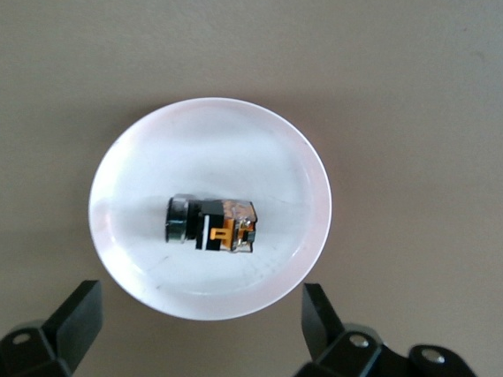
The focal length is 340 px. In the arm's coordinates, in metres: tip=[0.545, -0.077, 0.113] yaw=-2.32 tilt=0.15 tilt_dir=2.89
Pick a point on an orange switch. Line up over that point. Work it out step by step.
Orange switch: at (210, 223)
Where the gripper would land: (202, 223)
Offset right in the image ≈ 0.006 m
Offset up in the image ≈ -0.001 m
Image right, in the arm's axes = (cos(yaw), sin(yaw)) = (cos(-2.32), sin(-2.32)) = (-0.681, -0.732)
Image up, in the arm's axes = (-sin(yaw), cos(yaw)) = (0.732, -0.681)
Move = offset right × image right + offset up × image up = 0.006 × (-0.681, -0.732) + (-0.001) × (0.732, -0.681) = (-0.005, -0.004) m
Target = tip + move = (0.545, -0.077) + (-0.005, -0.004) = (0.540, -0.081) m
Length of the move = √((-0.005)² + (-0.004)²) = 0.006 m
Lined up already (within 0.02 m)? 0.006 < 0.02, so yes
